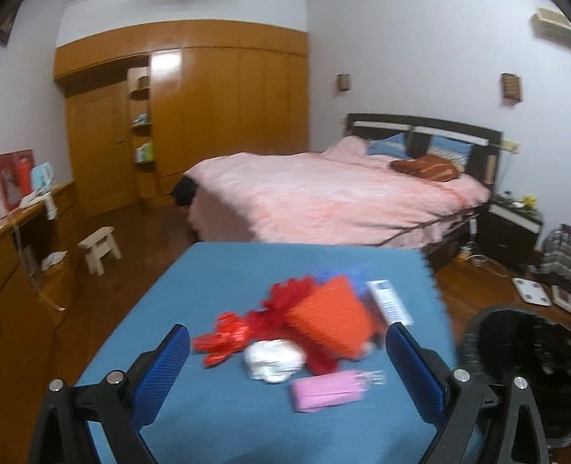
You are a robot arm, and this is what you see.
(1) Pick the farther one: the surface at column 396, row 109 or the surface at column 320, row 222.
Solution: the surface at column 396, row 109
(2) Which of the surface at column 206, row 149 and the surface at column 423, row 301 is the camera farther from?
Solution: the surface at column 206, row 149
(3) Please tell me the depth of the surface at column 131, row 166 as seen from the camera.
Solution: 2.86 m
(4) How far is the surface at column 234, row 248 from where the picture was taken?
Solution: 0.60 m
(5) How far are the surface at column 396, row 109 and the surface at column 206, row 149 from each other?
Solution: 2.33 m
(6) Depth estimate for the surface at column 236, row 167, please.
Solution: 1.52 m
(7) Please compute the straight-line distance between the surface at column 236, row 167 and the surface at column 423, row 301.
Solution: 1.39 m
